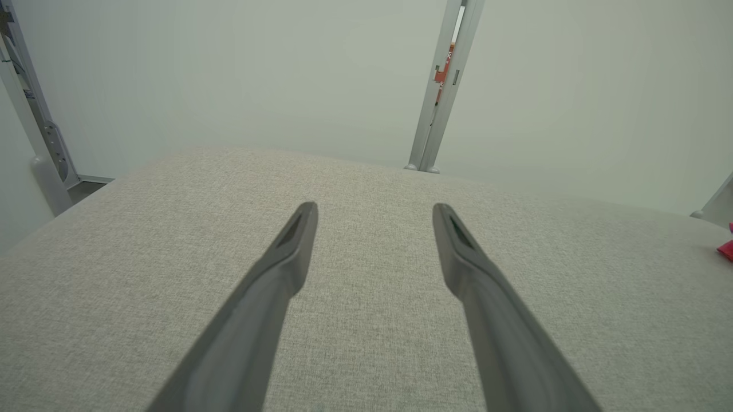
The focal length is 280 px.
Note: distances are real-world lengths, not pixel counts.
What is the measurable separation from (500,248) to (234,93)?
0.69m

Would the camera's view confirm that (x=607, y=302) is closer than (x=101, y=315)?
No

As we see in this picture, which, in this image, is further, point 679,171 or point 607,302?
point 679,171

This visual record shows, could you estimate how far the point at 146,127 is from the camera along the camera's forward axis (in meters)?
0.73

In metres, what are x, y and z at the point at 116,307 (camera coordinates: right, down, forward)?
(-0.182, 0.082, 0.191)

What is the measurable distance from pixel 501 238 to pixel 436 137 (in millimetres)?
482

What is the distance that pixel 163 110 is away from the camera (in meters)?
0.71

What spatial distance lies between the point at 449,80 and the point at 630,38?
1.418ft

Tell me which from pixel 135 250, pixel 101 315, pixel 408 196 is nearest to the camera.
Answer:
pixel 101 315

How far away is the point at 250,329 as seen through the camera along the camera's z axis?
0.198 feet

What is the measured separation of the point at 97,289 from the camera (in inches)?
7.88

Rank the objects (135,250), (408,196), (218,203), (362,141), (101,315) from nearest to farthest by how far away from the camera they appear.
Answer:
1. (101,315)
2. (135,250)
3. (218,203)
4. (408,196)
5. (362,141)

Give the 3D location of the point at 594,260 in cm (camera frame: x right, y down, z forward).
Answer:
(25.4, 7.5, 30.8)

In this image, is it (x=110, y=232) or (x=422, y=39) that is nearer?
(x=110, y=232)

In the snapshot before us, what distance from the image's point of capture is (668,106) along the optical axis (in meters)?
0.70

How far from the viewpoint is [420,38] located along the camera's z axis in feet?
2.06

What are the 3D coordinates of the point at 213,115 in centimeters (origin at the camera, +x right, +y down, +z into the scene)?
(-40.3, -20.6, 71.7)

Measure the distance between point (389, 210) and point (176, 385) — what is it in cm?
29.0

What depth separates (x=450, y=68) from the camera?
0.66m

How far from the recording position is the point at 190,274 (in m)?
0.22

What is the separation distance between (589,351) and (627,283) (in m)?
0.12

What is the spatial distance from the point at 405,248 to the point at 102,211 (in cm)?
31.7

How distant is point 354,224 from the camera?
0.992ft
